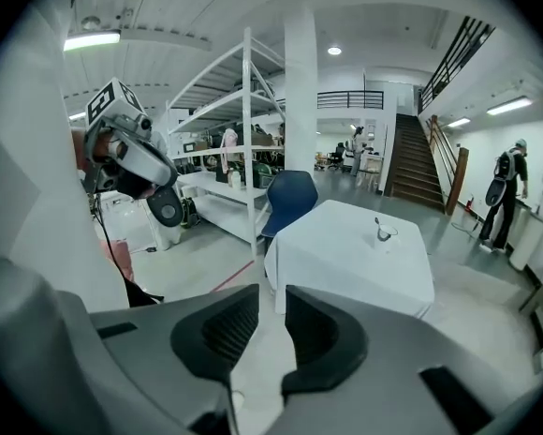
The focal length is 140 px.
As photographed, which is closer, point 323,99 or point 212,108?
point 212,108

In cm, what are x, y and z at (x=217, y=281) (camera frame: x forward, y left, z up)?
(113.5, 47.1, -55.7)

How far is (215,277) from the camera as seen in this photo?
1.182 metres

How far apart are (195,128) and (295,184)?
189.1 centimetres

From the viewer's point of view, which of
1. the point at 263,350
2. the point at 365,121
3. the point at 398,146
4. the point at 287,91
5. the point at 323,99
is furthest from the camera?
the point at 323,99

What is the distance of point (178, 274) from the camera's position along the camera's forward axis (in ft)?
3.872

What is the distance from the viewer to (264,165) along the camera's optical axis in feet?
4.581

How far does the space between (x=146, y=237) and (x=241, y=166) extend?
1.702 meters

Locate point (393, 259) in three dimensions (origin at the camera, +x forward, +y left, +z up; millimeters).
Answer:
(422, -460, -158)

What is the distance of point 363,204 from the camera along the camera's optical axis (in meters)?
2.065

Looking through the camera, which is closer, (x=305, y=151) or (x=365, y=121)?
(x=305, y=151)

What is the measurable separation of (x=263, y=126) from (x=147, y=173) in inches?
245.46

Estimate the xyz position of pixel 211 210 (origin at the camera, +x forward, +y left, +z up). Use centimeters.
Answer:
(206.2, 91.5, 10.7)

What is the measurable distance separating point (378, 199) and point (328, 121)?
4.547 metres

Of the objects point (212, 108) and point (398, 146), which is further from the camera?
point (398, 146)

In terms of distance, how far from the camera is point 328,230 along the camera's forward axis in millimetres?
629

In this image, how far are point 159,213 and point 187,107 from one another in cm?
185.3

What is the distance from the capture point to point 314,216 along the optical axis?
2.517 feet

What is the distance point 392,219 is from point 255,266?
1.167 metres

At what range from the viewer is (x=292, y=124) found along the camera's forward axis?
3.785 feet

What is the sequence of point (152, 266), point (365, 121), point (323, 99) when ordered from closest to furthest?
point (152, 266) < point (365, 121) < point (323, 99)

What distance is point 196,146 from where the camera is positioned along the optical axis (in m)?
1.458

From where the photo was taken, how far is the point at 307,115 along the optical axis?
1127mm
